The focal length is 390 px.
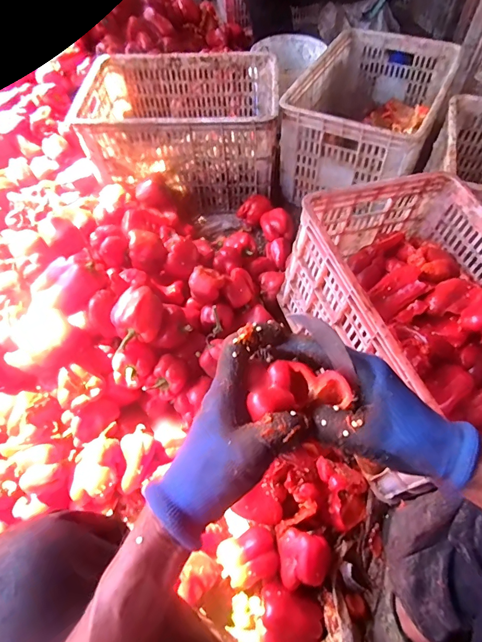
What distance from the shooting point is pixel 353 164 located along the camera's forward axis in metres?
1.019

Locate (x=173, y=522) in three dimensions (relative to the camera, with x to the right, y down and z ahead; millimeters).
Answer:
(-46, 137, 267)

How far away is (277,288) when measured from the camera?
3.101 ft

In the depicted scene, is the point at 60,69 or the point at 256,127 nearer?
the point at 256,127

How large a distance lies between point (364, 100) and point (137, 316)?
1211 millimetres

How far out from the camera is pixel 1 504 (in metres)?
0.687

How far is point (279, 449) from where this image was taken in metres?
0.277

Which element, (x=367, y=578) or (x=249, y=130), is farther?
(x=249, y=130)

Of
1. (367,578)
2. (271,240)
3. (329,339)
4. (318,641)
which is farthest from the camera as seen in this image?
(271,240)

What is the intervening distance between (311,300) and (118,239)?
44.0 cm

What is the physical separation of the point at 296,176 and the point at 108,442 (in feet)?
2.820

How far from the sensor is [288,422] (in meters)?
0.283

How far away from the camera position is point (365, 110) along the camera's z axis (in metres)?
1.408

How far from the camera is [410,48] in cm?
121.4

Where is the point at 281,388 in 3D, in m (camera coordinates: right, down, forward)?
(0.032, 0.053, 0.308)

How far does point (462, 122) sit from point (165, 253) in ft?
2.822

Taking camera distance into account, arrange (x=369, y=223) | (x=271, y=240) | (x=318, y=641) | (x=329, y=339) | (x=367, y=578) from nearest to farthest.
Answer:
(x=329, y=339) → (x=318, y=641) → (x=367, y=578) → (x=369, y=223) → (x=271, y=240)

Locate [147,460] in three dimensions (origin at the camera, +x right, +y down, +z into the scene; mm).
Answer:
(-168, 252, 708)

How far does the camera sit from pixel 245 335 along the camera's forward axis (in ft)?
1.069

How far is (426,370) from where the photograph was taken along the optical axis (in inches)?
24.40

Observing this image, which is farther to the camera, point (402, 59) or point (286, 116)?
point (402, 59)

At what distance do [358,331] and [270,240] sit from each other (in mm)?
512

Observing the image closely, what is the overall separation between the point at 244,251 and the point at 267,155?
0.875 feet
